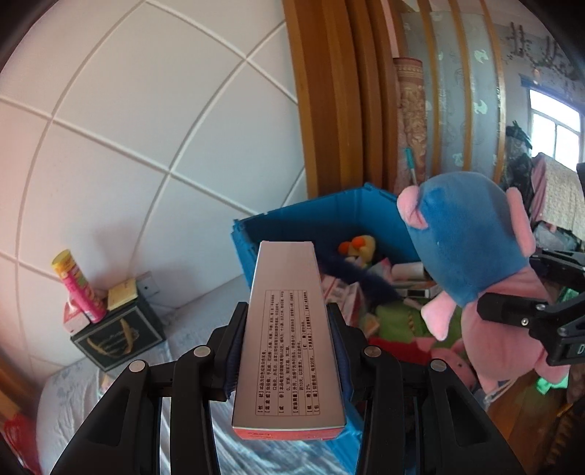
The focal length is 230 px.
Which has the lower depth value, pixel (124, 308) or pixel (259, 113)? pixel (124, 308)
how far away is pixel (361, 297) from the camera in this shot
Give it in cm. approximately 39.4 cm
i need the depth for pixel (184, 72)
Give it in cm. approximately 42.9 cm
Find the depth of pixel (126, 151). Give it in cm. approximately 44.0 cm
